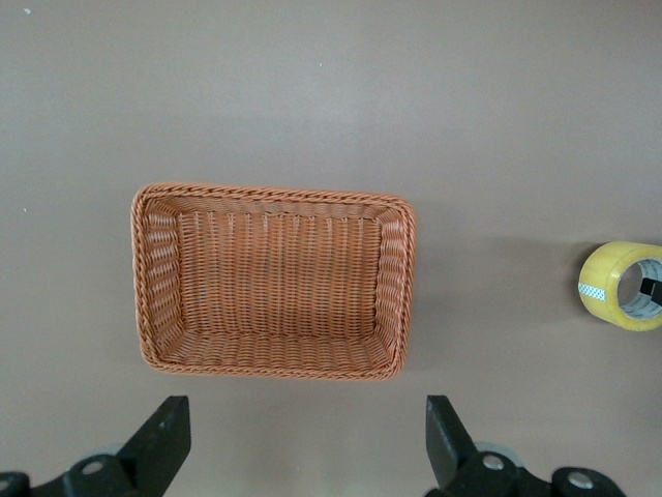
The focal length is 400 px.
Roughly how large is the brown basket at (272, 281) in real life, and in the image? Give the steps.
True size ≈ 33.9 cm
Edges: (134, 276), (412, 288)
Size in pixels = √((412 - 134)² + (288 - 276)²) = 278 px
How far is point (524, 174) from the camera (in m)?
0.531
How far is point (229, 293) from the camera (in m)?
0.548
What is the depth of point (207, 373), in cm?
50.9
